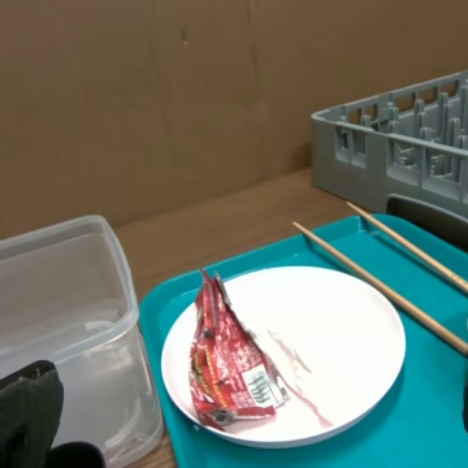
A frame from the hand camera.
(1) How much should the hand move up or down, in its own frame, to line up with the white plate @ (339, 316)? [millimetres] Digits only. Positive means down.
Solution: 148
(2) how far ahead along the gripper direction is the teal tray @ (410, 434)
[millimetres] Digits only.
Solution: 112
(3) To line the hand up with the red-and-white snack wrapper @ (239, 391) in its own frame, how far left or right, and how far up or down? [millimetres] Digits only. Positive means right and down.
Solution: [-18, 157]
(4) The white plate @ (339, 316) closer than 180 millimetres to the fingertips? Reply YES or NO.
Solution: NO
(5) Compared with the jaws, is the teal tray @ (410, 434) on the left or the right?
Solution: right
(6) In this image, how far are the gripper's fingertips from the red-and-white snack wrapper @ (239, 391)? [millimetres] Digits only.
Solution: 217
